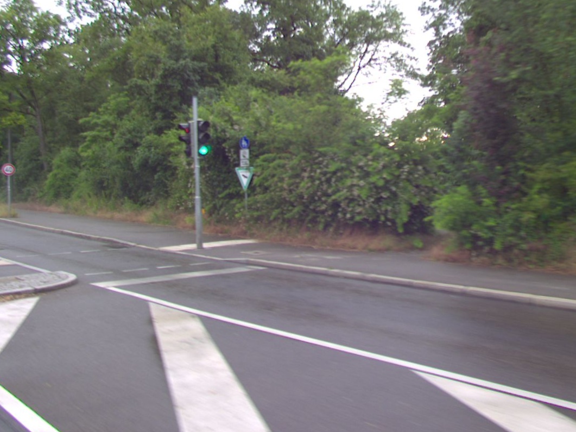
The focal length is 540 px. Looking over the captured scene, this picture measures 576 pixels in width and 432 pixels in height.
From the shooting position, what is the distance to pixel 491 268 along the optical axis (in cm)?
1019

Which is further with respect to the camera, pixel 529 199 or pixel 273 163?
pixel 273 163

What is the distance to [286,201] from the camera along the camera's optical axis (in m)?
16.0

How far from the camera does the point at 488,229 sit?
404 inches

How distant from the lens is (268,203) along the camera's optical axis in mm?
16500

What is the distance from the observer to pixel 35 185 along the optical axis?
5187cm

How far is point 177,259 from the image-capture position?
1258 centimetres

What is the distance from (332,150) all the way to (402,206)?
7.51 ft

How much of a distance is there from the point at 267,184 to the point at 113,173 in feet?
65.4

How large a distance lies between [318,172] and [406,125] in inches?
107

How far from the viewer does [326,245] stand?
555 inches

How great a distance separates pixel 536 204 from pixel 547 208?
231 millimetres

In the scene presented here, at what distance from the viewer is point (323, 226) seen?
1424cm

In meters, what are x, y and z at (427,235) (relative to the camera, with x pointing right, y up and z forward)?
(3.57, -0.49, 13.66)

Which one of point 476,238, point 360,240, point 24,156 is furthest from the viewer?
point 24,156

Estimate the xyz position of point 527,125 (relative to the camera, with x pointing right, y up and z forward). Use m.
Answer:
(4.74, 1.73, 10.28)

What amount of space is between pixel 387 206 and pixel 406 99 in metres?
4.02

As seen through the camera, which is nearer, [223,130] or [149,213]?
[223,130]

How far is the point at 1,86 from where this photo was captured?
49.7m

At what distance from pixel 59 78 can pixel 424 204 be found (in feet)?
153

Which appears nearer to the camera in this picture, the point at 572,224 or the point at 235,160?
the point at 572,224

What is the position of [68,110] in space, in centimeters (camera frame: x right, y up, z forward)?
(-1935, 914, 4910)

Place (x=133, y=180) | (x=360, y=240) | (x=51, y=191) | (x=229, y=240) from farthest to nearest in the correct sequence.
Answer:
1. (x=51, y=191)
2. (x=133, y=180)
3. (x=229, y=240)
4. (x=360, y=240)
